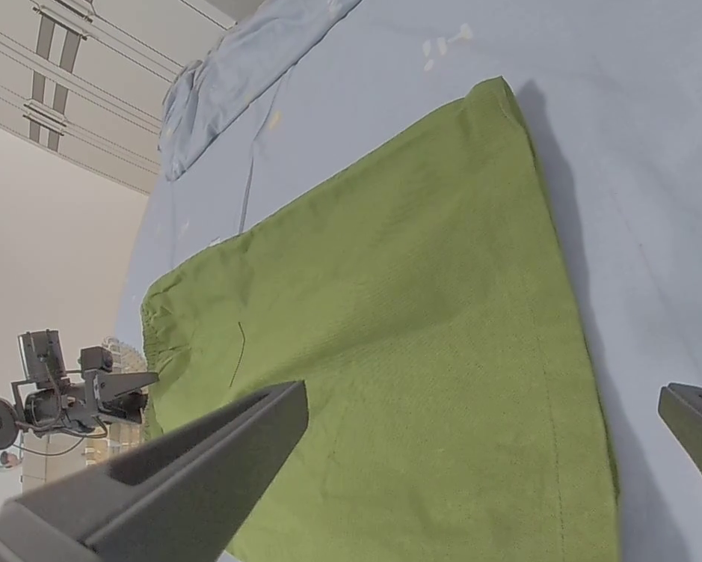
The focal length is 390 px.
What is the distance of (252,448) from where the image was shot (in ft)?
0.275

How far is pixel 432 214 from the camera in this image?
0.661 ft

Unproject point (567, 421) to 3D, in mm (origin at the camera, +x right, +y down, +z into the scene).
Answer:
(79, 58, 133)

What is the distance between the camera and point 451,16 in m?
0.266

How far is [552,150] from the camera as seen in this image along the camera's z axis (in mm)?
167

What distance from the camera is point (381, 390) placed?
211 millimetres

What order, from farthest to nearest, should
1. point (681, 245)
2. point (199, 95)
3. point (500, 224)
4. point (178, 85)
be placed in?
point (178, 85) → point (199, 95) → point (500, 224) → point (681, 245)

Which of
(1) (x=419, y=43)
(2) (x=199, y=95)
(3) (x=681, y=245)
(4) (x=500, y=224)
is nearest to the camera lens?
(3) (x=681, y=245)

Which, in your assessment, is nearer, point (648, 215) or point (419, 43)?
point (648, 215)

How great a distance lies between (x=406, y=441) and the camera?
18.8 cm

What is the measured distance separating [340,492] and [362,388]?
2.30 inches

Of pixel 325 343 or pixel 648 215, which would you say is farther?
pixel 325 343

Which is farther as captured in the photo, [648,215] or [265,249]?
[265,249]

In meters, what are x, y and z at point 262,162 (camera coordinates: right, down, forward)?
(-0.118, -0.145, 0.489)

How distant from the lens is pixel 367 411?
0.213 meters

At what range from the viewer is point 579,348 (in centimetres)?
13.7

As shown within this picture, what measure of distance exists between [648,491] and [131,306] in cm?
110.9

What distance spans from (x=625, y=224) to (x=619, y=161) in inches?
1.24

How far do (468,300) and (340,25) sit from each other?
44.8 centimetres

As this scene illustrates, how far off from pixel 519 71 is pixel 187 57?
1.455 metres

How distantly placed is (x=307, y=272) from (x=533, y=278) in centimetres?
17.2

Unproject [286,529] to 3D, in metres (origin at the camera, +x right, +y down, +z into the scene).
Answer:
(-0.047, 0.152, 0.231)

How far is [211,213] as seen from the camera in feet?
1.980
